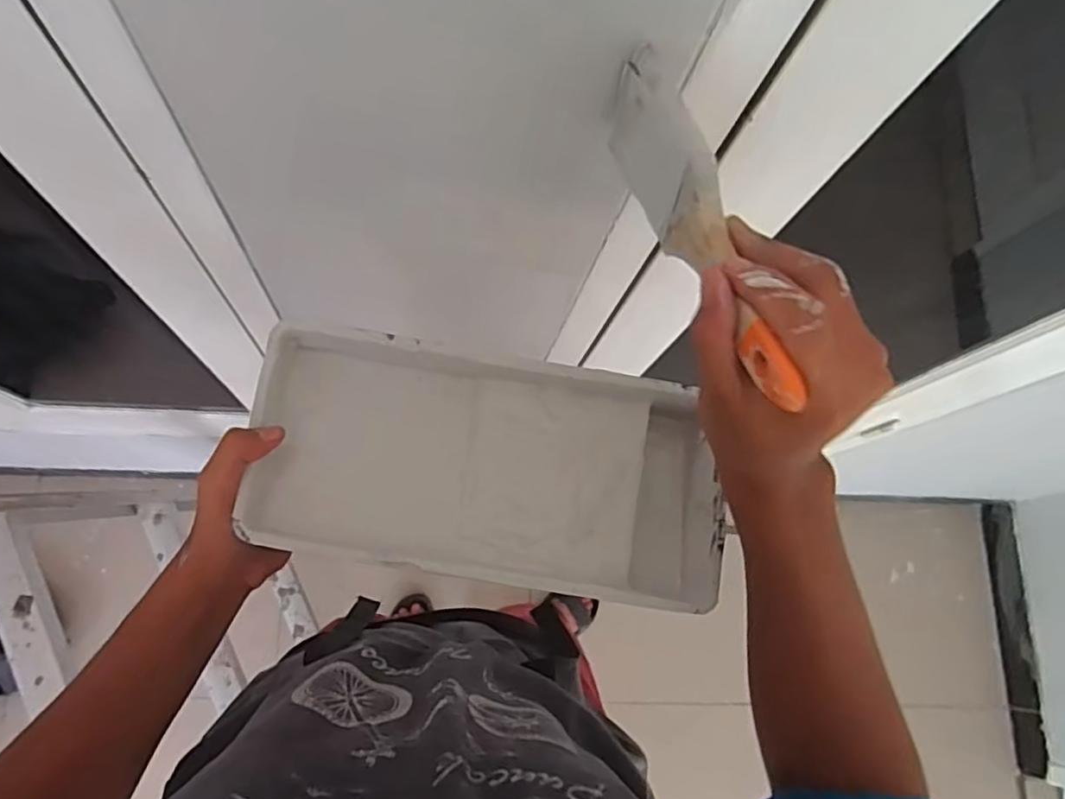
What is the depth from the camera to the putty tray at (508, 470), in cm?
45.9
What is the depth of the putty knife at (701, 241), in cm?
31.8
